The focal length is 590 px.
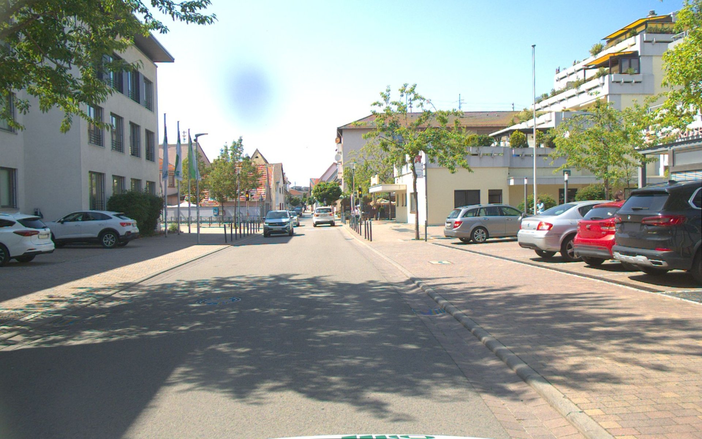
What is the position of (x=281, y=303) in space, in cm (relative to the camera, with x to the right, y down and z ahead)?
(-119, 131, 928)

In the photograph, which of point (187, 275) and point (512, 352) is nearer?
point (512, 352)

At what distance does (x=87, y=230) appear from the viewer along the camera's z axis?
990 inches

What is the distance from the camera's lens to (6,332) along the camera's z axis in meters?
7.59

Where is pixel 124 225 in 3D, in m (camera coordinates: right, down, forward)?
(-9.99, 0.40, 25.35)

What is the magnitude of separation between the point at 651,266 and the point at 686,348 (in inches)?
250

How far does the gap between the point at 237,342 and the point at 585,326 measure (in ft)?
13.4

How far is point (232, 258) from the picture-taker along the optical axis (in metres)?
18.0

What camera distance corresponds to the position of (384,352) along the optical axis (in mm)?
6228

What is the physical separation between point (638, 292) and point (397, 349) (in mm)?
4992

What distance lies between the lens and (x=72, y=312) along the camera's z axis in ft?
30.3

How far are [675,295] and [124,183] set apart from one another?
103 feet

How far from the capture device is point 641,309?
796 cm

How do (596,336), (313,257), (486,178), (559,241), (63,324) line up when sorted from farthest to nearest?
(486,178) > (313,257) > (559,241) > (63,324) > (596,336)

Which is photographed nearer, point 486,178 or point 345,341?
point 345,341

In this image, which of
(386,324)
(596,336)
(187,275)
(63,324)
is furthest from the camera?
(187,275)

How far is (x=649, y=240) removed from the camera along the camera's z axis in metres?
10.4

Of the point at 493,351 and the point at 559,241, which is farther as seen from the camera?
the point at 559,241

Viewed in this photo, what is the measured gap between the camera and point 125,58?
460 inches

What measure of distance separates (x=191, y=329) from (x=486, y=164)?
3659cm

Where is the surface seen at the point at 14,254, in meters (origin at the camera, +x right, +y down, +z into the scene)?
(-9.84, 1.07, 16.99)

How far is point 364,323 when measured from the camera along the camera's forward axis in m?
7.78

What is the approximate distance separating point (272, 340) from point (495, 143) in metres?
44.7
